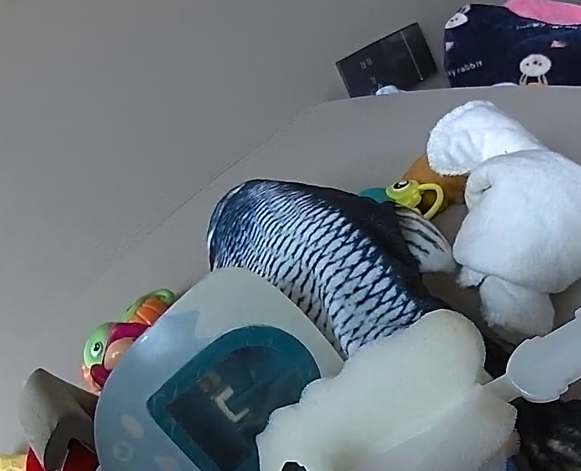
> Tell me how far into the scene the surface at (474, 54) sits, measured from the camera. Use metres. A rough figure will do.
0.59 metres
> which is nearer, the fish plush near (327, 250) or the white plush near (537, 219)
The white plush
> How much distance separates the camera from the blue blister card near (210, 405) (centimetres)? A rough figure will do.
15 centimetres
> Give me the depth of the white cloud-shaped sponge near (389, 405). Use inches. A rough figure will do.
4 inches
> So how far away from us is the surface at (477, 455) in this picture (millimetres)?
96 millimetres
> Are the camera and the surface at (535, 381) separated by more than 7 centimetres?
Yes
